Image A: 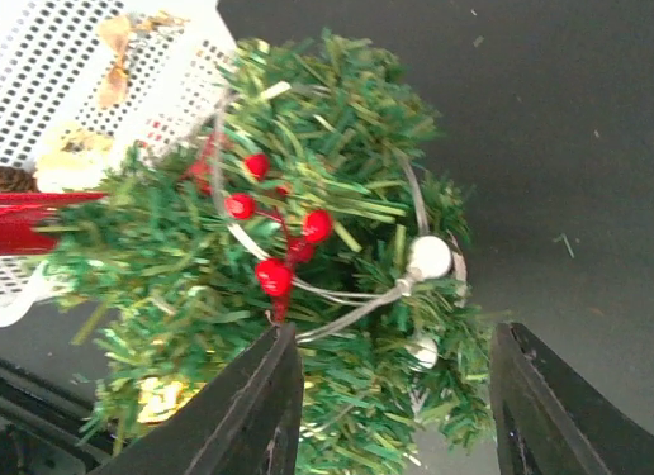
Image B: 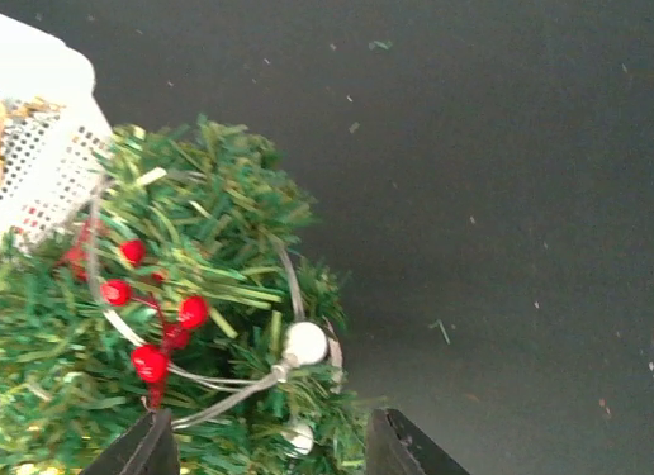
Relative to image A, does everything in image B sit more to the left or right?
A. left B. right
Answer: A
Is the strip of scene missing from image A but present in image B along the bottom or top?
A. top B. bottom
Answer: A
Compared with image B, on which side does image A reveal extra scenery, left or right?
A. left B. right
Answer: A
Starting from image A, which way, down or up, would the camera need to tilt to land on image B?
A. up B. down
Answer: A
